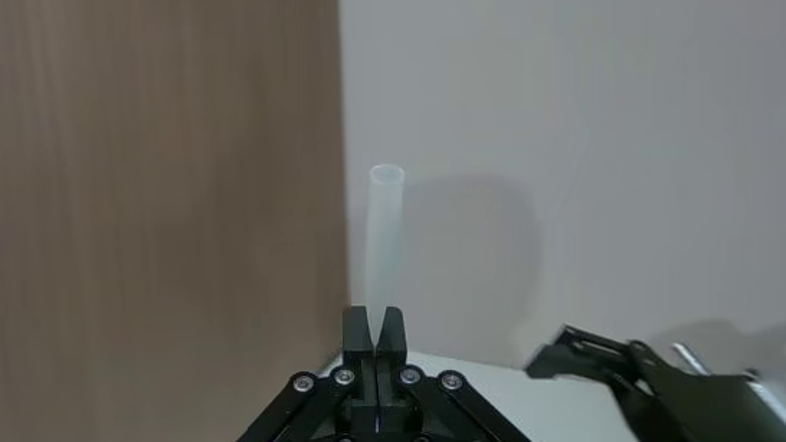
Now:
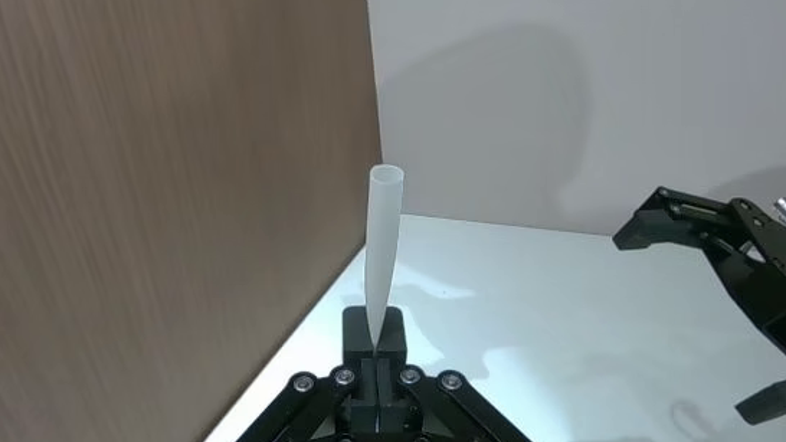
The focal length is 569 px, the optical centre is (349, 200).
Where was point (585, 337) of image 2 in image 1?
out of view
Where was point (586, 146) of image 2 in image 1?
[538, 289]
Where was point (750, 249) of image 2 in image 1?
[642, 385]
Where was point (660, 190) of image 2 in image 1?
[566, 329]
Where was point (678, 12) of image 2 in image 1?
[613, 175]
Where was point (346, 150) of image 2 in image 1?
[315, 278]
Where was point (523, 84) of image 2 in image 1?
[481, 228]
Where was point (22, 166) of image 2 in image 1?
[16, 270]
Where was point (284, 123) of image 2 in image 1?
[258, 248]
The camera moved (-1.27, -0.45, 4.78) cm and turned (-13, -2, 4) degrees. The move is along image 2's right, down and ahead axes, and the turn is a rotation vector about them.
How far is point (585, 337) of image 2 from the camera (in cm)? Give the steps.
Same point in image 1: out of view, so can't triangulate
Depth ≈ 55.8 cm
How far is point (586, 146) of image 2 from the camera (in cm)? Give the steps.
Same point in image 1: (538, 289)
Lens distortion: small
Corrected for the turn = (538, 289) rotated by (13, 2, -4) degrees = (560, 145)
Shift in x = 560 - 586 = -26 px
Pixels from centre = 560 - 349 = 211 px
Depth = (focal length * move right - pixels from centre * move ahead) / shift = (569 * (-1.27) - 211 * 4.78) / (-26) = (-722.63 - 1008.58) / (-26) = -1731.21 / (-26) = 66.6 cm
